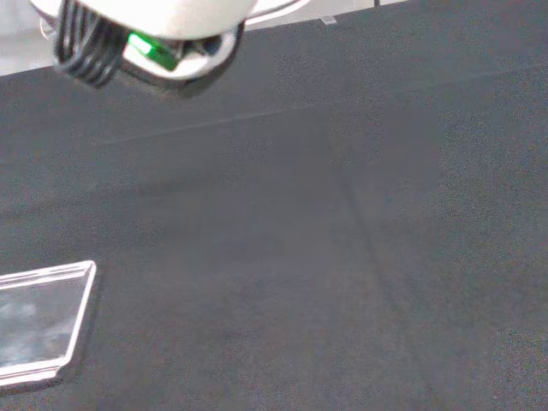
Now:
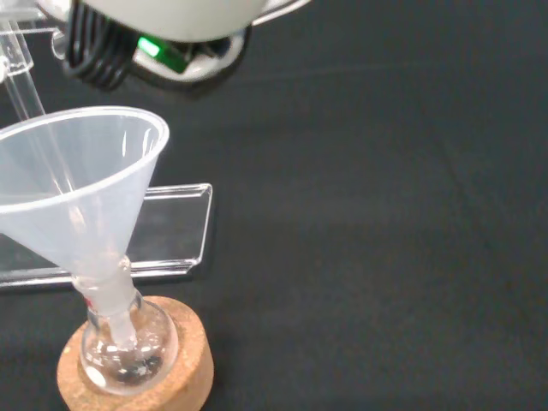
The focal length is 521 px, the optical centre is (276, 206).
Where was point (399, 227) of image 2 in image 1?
[297, 290]
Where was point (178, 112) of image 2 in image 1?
[70, 178]
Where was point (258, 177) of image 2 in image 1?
[148, 246]
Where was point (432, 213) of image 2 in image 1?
[334, 270]
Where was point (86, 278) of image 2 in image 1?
out of view
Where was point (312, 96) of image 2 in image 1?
[216, 147]
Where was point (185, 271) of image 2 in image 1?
[52, 375]
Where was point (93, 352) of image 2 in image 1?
out of view
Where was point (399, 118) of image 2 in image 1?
[304, 163]
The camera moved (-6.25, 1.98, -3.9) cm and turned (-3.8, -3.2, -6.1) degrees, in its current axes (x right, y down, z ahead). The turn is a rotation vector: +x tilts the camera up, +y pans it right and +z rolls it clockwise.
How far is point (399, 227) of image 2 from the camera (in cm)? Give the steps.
Same point in image 1: (297, 290)
Lens distortion: small
Corrected for the turn = (297, 290) rotated by (3.8, 3.2, 6.1) degrees = (319, 258)
Disparity in x = 319 - 399 = -80 px
Pixels from centre = 319 - 276 = 43 px
Depth = (focal length * move right - pixels from centre * move ahead) / disparity = (521 * (-6.25) - 43 * (-3.9)) / (-80) = (-3256.25 - (-167.7)) / (-80) = -3088.55 / (-80) = 38.6 cm
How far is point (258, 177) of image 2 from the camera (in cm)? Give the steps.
Same point in image 1: (148, 246)
Lens distortion: small
Corrected for the turn = (148, 246) rotated by (3.8, 3.2, 6.1) degrees = (177, 199)
Disparity in x = 177 - 258 = -81 px
Pixels from centre = 177 - 276 = -99 px
Depth = (focal length * move right - pixels from centre * move ahead) / disparity = (521 * (-6.25) - (-99) * (-3.9)) / (-81) = (-3256.25 - 386.1) / (-81) = -3642.35 / (-81) = 45.0 cm
